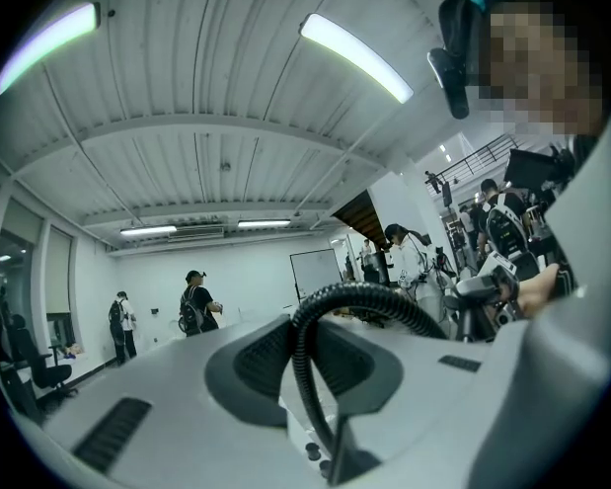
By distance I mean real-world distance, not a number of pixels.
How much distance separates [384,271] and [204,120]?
408.3cm

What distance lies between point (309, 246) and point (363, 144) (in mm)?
3201

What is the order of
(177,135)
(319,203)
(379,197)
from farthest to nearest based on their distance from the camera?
(319,203)
(379,197)
(177,135)

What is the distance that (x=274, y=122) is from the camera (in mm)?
1268

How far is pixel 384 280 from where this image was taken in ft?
10.950

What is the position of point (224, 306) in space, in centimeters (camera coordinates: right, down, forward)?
(-187.9, 146.0, 306.3)

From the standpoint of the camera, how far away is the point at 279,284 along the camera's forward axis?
12.580ft

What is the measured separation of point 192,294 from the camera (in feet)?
5.054

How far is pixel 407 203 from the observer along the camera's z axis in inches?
85.81

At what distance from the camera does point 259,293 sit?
3.525 metres

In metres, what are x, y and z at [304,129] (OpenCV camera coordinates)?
(-0.002, -1.291, 1.436)

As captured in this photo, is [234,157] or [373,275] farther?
[373,275]

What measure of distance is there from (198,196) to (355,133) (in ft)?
8.044

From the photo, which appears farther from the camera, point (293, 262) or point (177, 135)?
point (293, 262)

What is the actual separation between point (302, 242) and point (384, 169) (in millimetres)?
2984

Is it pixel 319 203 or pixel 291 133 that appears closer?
pixel 291 133

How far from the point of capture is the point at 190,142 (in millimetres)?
1128

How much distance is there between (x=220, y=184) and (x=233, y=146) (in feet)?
2.324

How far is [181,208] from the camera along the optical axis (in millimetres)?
1953

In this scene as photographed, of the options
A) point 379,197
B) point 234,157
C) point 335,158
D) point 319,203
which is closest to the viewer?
point 234,157

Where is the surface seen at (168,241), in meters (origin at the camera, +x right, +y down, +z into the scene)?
(-2.903, -0.063, 2.471)

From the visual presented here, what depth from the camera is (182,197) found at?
6.062 ft

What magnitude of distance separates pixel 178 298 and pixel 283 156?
3.598 metres
